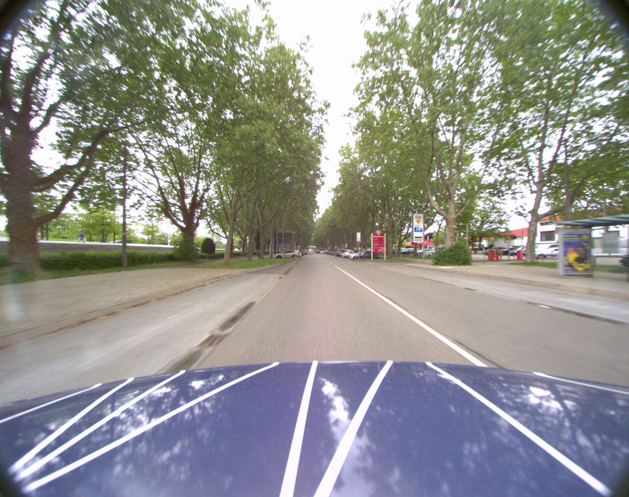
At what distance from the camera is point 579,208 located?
30.0 meters

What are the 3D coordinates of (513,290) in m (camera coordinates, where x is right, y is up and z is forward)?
(7.94, -1.57, 8.86)

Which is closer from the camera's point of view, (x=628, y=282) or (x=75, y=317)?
(x=75, y=317)

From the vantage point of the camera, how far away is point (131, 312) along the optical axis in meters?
5.98

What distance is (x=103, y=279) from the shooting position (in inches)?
434

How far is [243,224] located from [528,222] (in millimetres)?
48868

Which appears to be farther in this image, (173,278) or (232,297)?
(173,278)

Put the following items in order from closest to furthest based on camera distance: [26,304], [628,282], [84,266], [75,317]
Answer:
[75,317] < [26,304] < [628,282] < [84,266]

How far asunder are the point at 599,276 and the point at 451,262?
7.48 meters

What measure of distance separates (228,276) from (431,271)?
13660 mm

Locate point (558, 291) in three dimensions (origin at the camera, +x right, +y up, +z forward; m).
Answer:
(9.22, -1.53, 8.40)

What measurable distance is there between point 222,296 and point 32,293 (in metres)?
6.38

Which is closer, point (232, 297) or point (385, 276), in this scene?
point (232, 297)

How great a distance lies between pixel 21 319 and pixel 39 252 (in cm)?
993

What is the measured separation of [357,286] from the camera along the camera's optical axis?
9.51m

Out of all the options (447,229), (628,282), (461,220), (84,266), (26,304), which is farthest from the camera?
(461,220)

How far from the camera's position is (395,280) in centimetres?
1171

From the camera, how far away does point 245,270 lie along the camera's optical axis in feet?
50.9

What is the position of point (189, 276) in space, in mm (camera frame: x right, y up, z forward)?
(-6880, -1407, 12024)

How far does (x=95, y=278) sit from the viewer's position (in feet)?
36.7

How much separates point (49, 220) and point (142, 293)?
9669 millimetres

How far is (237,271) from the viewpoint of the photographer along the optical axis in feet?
49.5

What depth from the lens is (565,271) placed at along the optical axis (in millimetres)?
9601
